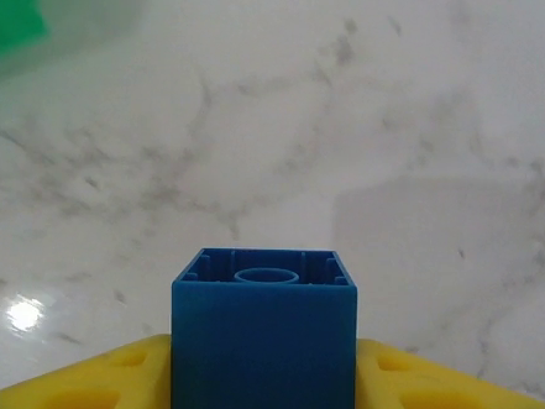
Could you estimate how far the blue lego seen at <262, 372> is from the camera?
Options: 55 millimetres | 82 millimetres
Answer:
82 millimetres
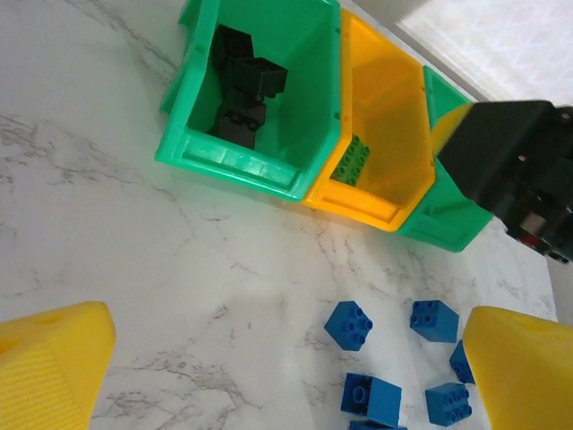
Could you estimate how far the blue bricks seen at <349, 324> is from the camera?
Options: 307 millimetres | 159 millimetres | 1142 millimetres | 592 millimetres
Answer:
307 millimetres
